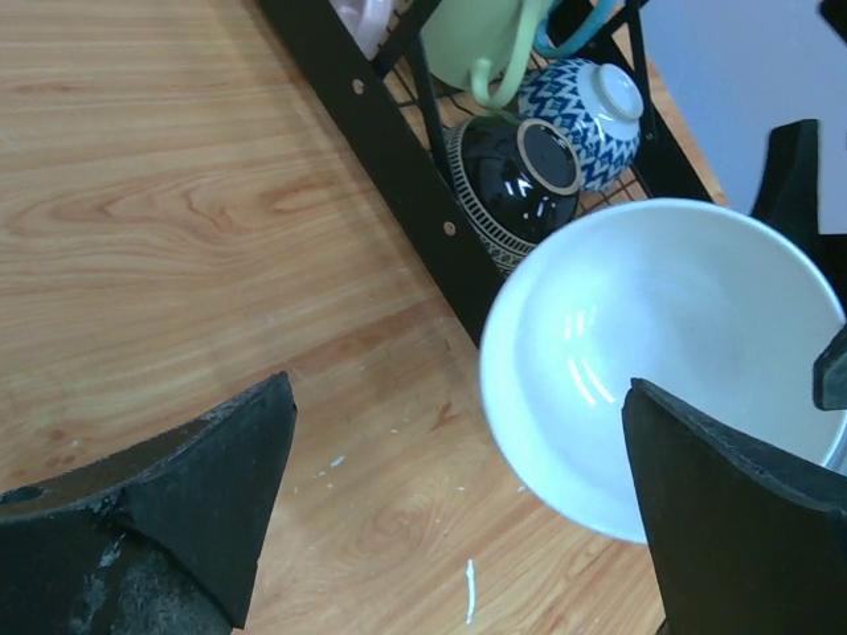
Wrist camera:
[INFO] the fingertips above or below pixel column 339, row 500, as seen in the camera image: above
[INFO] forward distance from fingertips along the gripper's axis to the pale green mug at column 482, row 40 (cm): 30.5
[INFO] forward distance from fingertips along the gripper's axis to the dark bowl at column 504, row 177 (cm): 20.1
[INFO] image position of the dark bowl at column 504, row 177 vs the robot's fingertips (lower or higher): higher
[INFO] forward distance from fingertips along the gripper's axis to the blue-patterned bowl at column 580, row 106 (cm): 32.0
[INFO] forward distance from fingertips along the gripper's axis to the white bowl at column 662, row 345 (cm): 3.7
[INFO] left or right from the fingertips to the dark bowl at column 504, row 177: right
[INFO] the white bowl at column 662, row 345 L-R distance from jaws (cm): 6.9 to the right
